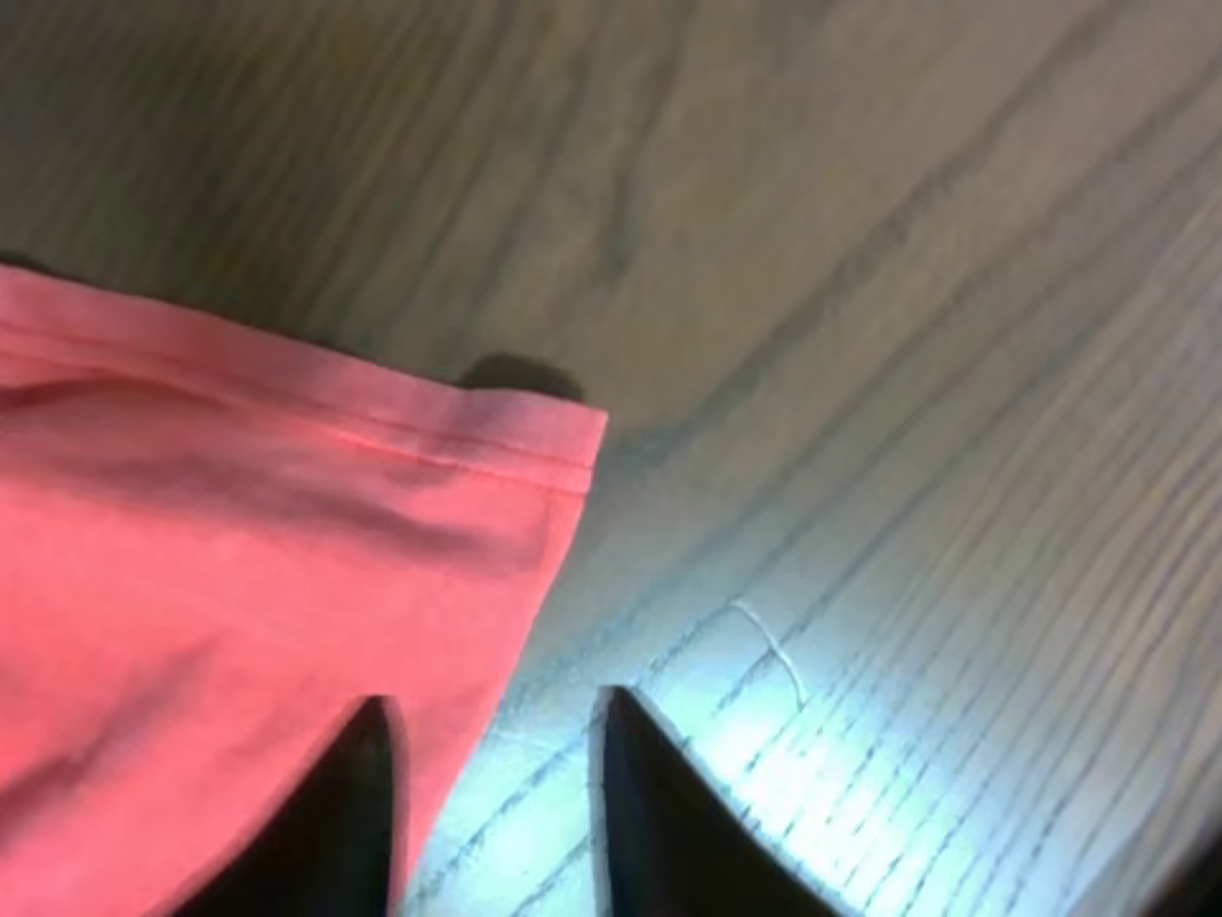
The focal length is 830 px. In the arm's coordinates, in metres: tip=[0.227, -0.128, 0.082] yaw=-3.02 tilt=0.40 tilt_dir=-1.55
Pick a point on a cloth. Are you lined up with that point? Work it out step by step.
Cloth: pixel (95, 531)
Where the gripper would land: (475, 598)
Error right in the image ≈ -0.080 m
Error up in the image ≈ 0.017 m
Image right, in the arm's axes = (cos(yaw), sin(yaw)) = (cos(-3.02), sin(-3.02)) = (-0.993, -0.121)
Image up, in the arm's axes = (-sin(yaw), cos(yaw)) = (0.121, -0.993)
Move = error right × image right + error up × image up = -0.080 × (-0.993, -0.121) + 0.017 × (0.121, -0.993) = (0.081, -0.007) m
Target = tip + move = (0.227, -0.128) + (0.081, -0.007) = (0.308, -0.135) m
Length of the move = √(0.081² + (-0.007)²) = 0.081 m
Lined up (within 0.02 m)? 0.081 ≥ 0.02, so no
